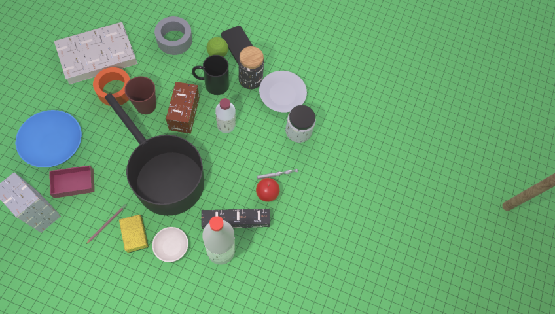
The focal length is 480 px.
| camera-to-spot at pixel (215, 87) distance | 1.5 m |
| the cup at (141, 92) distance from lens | 1.5 m |
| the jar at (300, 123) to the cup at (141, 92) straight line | 0.5 m |
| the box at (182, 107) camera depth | 1.4 m |
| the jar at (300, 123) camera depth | 1.4 m |
